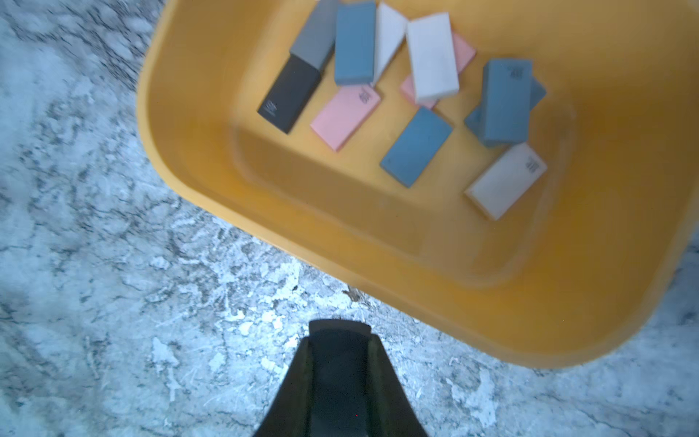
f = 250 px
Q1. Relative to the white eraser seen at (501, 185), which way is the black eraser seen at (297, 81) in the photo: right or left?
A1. left

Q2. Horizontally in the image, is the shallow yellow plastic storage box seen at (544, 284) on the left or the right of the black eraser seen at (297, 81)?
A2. right

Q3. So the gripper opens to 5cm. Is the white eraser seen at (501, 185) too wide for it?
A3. no

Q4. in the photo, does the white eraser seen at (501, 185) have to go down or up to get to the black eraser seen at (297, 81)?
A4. up

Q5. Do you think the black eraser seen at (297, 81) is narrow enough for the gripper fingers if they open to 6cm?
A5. yes

